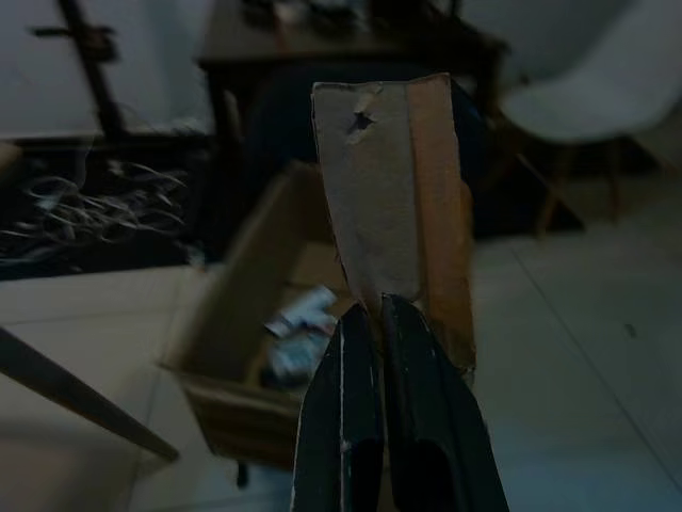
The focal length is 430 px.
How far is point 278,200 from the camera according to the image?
708 mm

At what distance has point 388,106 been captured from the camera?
0.393ft

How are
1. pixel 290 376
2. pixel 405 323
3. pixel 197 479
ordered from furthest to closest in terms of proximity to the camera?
1. pixel 197 479
2. pixel 290 376
3. pixel 405 323

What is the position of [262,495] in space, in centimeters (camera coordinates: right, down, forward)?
(-16.2, 49.2, 86.9)

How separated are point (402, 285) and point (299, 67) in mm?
735

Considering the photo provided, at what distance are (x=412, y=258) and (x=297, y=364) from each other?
0.528m

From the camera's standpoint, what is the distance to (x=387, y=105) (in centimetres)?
12.0

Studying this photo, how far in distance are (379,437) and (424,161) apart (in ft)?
0.253

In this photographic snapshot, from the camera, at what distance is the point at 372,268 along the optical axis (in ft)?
0.397

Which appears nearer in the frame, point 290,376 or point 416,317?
point 416,317

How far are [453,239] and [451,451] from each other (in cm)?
6.5

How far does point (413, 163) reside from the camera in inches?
4.75

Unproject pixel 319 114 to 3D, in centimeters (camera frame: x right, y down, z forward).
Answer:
(-0.7, -3.9, 12.4)

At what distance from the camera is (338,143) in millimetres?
123

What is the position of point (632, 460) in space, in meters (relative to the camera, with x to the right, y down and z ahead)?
(0.607, 0.442, 0.917)

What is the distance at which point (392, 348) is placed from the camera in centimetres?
8.8

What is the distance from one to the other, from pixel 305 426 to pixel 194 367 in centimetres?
43.9

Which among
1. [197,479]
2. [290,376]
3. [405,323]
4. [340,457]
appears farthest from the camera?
[197,479]

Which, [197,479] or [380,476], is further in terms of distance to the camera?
[197,479]

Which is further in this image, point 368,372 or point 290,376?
point 290,376

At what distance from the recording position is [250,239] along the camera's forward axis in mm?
606

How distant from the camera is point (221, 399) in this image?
0.424m

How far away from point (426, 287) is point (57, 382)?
2.433 feet
